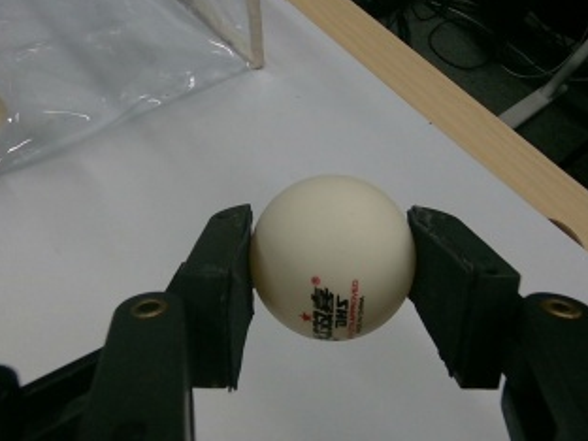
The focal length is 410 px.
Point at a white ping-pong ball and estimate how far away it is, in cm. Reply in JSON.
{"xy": [332, 244], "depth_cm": 8.1}
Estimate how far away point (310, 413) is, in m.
0.22
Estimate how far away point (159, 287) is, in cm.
23.9
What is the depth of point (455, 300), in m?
0.07
